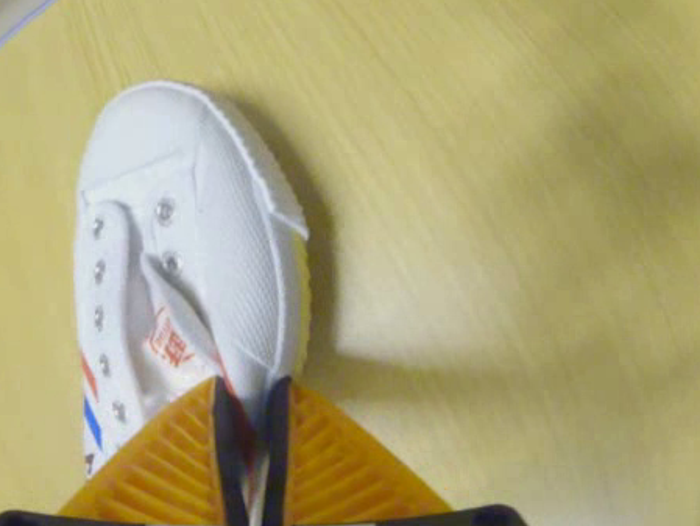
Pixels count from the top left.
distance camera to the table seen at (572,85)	0.175 meters
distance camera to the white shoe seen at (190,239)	0.153 meters
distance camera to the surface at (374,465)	0.108 meters
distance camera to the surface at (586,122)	0.174 meters
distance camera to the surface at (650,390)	0.170 meters
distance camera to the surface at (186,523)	0.083 meters
